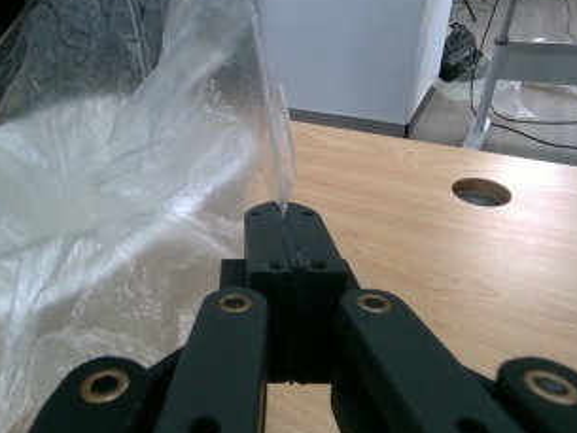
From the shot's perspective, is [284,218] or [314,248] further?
[284,218]

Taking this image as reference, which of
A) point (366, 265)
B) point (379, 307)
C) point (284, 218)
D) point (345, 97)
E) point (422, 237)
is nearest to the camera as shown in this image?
point (379, 307)

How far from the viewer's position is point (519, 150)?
1.74 metres

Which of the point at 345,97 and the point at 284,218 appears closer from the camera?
the point at 284,218

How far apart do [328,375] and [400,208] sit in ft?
1.05

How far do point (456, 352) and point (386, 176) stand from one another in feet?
0.69

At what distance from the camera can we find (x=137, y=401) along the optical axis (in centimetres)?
5.0

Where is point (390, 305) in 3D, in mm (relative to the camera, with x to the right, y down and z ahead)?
(17, 15, 74)

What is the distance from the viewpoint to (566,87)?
2214mm

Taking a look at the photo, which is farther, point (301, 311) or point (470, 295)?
point (470, 295)

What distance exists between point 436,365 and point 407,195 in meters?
0.36

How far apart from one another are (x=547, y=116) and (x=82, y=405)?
2309 millimetres

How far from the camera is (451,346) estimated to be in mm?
267

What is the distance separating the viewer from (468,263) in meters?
0.33

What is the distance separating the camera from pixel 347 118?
6.283 feet

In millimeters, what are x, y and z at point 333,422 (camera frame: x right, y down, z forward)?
(24, 112, 227)

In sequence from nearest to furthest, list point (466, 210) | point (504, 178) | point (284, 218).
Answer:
point (284, 218) → point (466, 210) → point (504, 178)

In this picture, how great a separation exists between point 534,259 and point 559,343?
0.257 ft

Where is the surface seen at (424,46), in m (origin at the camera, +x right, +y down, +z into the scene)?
(0.555, -0.703, 1.754)

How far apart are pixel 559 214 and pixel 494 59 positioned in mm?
1505

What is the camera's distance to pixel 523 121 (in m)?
1.93

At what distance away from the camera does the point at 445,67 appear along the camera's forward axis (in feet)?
7.33

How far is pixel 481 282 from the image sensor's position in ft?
1.02
